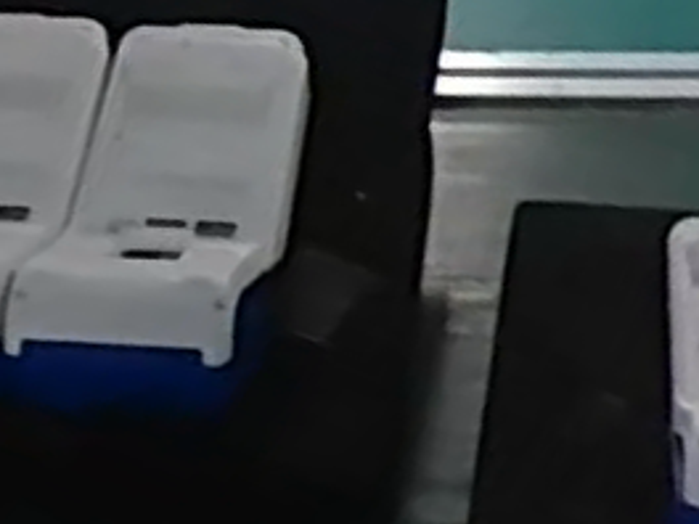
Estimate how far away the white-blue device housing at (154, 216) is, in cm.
61.7
